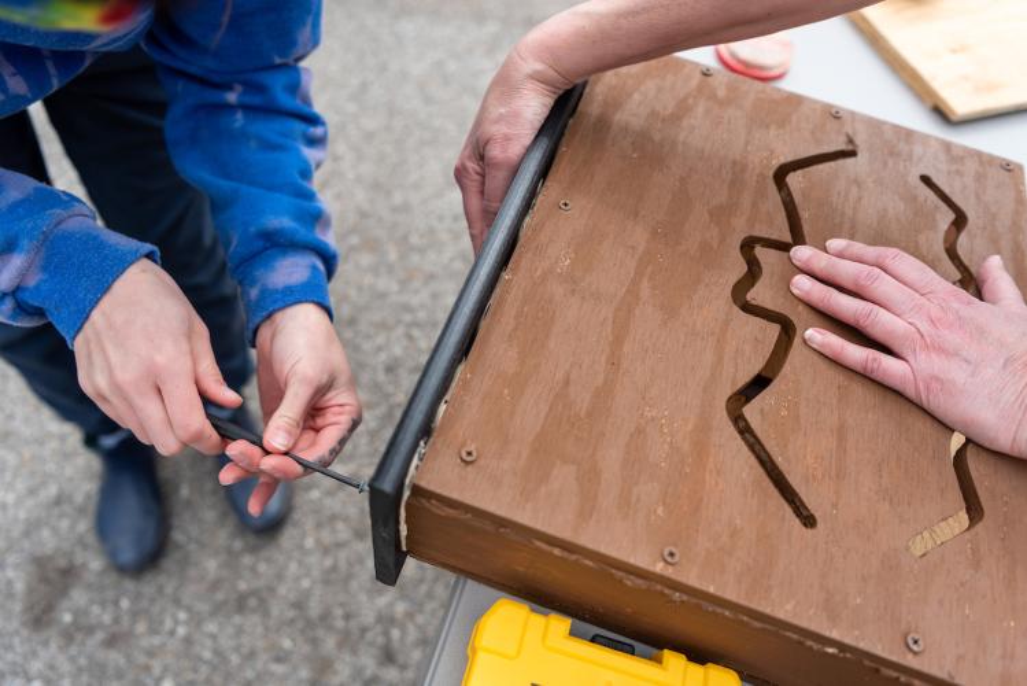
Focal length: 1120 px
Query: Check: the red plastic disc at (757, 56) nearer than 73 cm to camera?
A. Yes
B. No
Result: B. No
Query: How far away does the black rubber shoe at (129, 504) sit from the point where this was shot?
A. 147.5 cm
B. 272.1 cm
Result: A. 147.5 cm
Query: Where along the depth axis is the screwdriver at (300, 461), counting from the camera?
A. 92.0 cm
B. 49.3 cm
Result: A. 92.0 cm
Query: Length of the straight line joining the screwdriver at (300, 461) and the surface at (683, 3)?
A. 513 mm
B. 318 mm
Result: A. 513 mm
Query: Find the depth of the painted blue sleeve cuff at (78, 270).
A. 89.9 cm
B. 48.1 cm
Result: A. 89.9 cm
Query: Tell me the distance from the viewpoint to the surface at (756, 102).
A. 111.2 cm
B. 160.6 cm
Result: A. 111.2 cm
